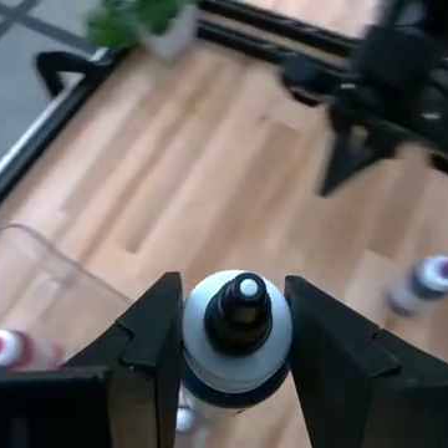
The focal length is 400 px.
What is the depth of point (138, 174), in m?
0.50
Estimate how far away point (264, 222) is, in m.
0.47
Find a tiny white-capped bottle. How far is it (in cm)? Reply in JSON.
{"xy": [433, 279], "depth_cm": 33.5}
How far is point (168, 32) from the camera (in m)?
0.52
